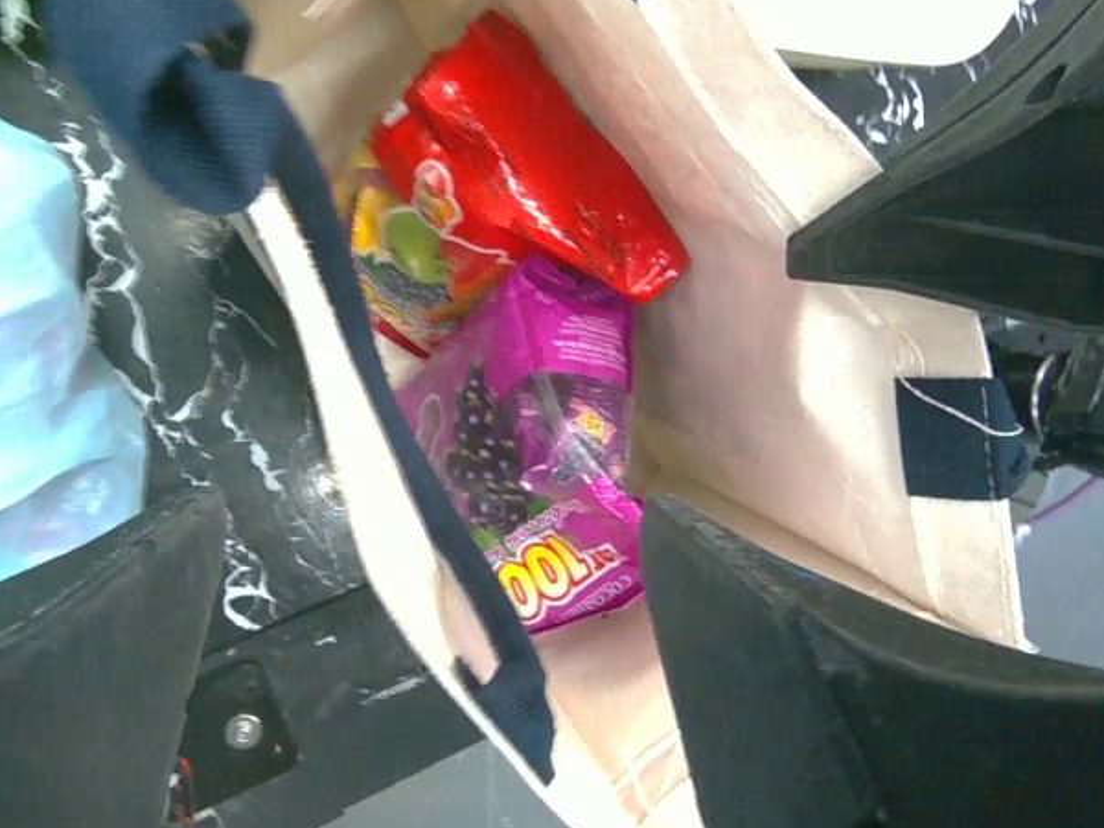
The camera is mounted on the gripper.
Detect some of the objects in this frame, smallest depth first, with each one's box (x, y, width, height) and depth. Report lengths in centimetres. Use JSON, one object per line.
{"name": "red snack bag", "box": [370, 11, 318, 291], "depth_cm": 30.1}
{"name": "purple snack pouch", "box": [397, 258, 245, 375], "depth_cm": 33.8}

